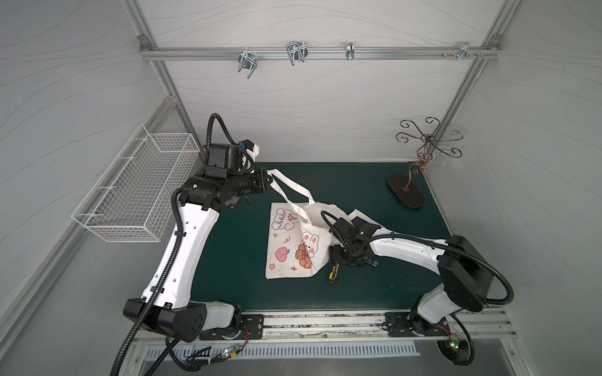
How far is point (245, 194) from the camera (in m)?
0.587
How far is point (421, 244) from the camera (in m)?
0.518
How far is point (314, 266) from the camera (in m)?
0.837
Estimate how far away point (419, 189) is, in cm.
110.5
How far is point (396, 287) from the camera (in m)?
0.842
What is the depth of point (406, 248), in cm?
53.9
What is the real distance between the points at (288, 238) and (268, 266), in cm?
13.2
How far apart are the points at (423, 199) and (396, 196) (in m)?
0.119
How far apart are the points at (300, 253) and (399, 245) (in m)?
0.451
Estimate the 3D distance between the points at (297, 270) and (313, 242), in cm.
14.2
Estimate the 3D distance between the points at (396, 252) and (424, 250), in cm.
6.8
